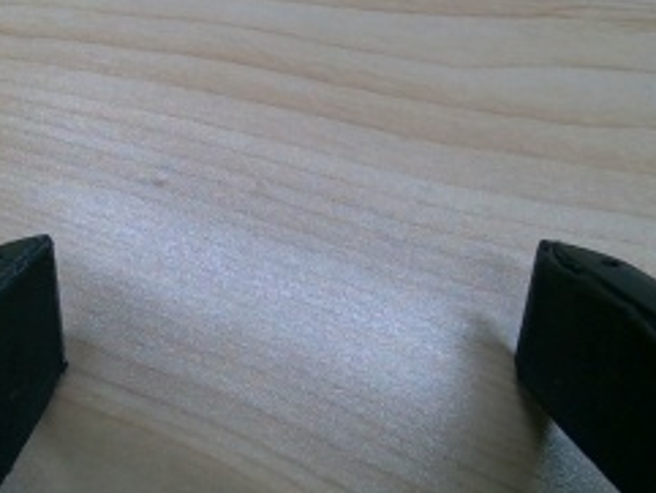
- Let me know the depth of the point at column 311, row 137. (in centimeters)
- 12.5 cm
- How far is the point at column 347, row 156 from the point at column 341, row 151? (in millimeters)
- 2 mm
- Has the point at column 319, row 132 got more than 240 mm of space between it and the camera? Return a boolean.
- False
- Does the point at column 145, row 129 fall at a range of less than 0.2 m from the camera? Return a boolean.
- True
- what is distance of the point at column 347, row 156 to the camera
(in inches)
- 4.9 in
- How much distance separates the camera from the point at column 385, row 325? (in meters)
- 0.107 m
